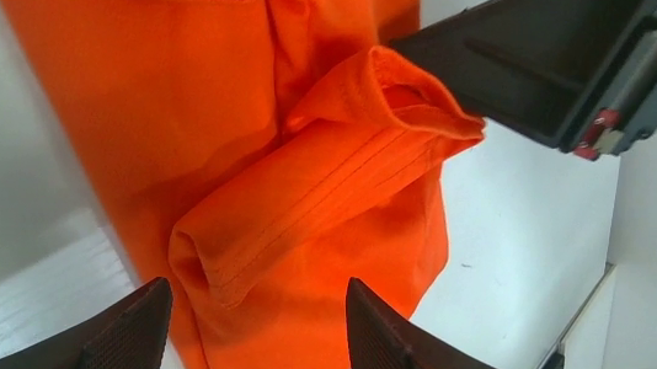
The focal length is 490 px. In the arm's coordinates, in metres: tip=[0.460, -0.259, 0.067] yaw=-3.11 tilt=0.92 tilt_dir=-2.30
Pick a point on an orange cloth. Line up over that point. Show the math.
Orange cloth: at (262, 148)
Going straight down, the gripper lands at: (219, 270)
Offset right in the picture: about 0.036 m
Offset up in the picture: about 0.038 m
Picture right, in the arm's axes = (cos(yaw), sin(yaw)) = (cos(-3.11), sin(-3.11)) = (-1.000, -0.032)
Picture up, in the arm's axes = (-sin(yaw), cos(yaw)) = (0.032, -1.000)
Move = offset right * picture right + offset up * picture up = 0.036 * (-1.000, -0.032) + 0.038 * (0.032, -1.000) = (-0.035, -0.039) m
Goal = tip + move = (0.460, -0.259) + (-0.035, -0.039) = (0.425, -0.298) m
Distance to move = sqrt((-0.035)^2 + (-0.039)^2) = 0.052 m
Lined up already (within 0.02 m)? 0.052 >= 0.02, so no
